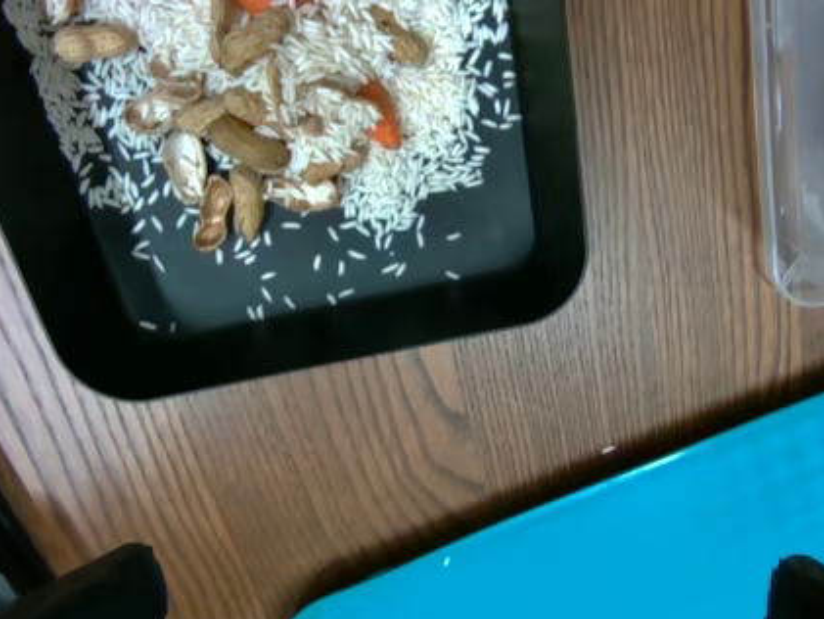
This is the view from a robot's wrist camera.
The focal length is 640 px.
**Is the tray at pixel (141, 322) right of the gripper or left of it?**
left

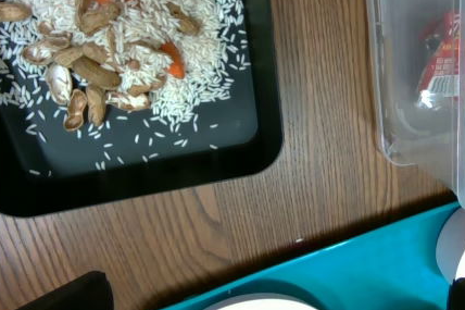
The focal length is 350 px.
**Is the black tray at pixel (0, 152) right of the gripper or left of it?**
left

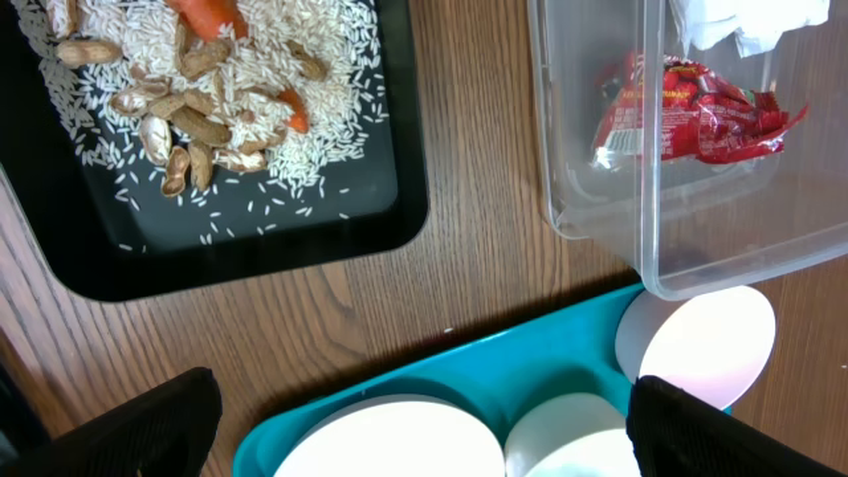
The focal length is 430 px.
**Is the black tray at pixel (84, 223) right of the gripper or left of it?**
left

